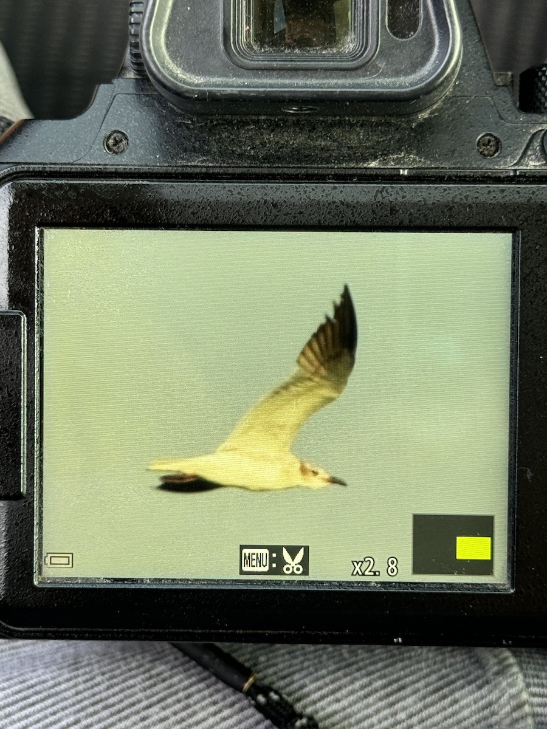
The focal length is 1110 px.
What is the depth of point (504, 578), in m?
0.148
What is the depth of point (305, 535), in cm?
14.8
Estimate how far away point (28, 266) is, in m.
0.147
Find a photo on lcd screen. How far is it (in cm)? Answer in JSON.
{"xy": [274, 404], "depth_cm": 14.6}
